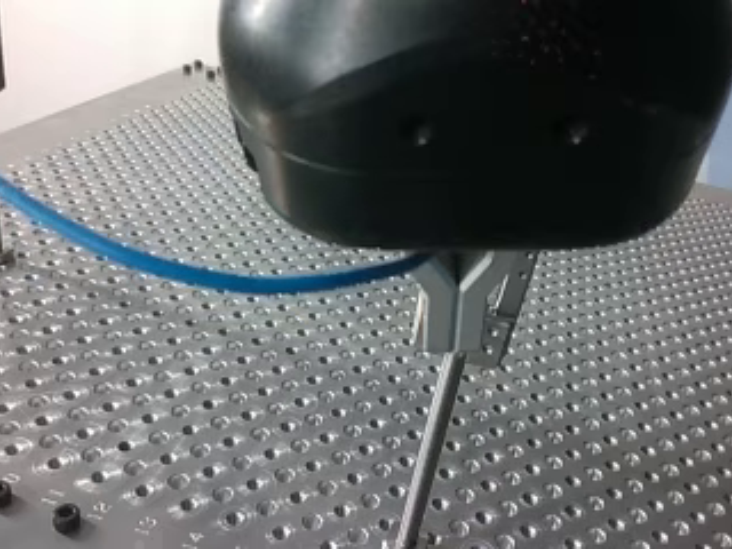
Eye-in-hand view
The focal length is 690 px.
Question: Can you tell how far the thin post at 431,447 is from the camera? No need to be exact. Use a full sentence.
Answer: The image puts the thin post at 431,447 at a depth of 25 centimeters.

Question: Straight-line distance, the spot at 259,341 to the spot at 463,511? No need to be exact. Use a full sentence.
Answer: A string stretched from the spot at 259,341 to the spot at 463,511 would measure 15 centimeters.

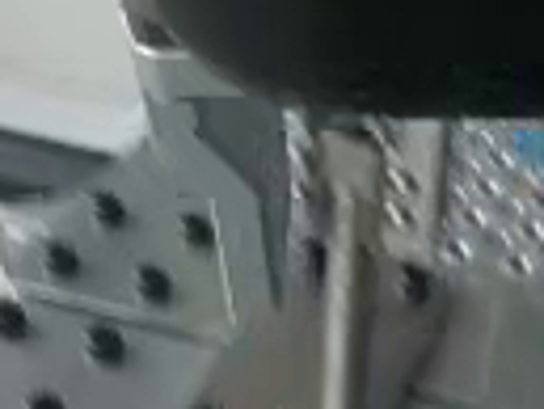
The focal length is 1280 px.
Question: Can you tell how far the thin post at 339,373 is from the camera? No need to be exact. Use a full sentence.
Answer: The image puts the thin post at 339,373 at a depth of 24 centimeters.

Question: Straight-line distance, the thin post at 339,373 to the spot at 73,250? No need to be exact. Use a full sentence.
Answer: A string stretched from the thin post at 339,373 to the spot at 73,250 would measure 17 centimeters.

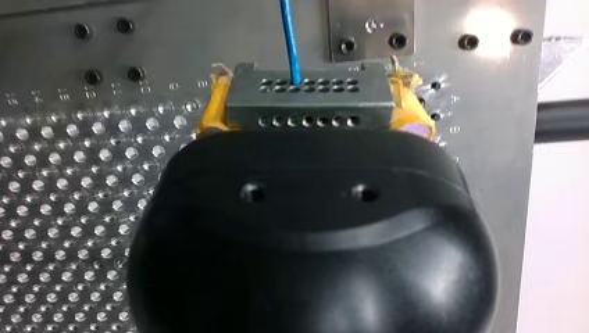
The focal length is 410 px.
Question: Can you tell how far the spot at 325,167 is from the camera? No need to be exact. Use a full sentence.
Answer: The image puts the spot at 325,167 at a depth of 8 centimeters.

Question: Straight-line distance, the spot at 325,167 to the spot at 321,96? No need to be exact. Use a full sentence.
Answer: A string stretched from the spot at 325,167 to the spot at 321,96 would measure 4 centimeters.

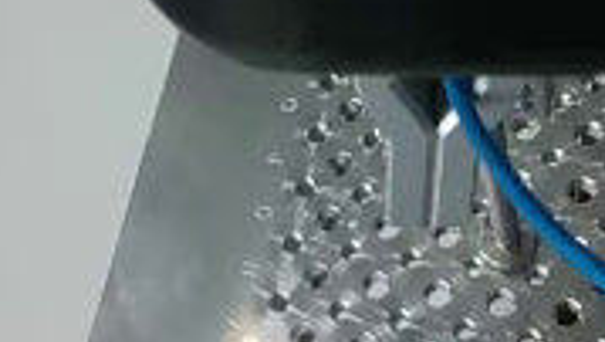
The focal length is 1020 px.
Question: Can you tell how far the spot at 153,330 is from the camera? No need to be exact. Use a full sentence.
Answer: The image puts the spot at 153,330 at a depth of 34 centimeters.

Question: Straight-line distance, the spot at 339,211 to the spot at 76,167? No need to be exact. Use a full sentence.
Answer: A string stretched from the spot at 339,211 to the spot at 76,167 would measure 10 centimeters.

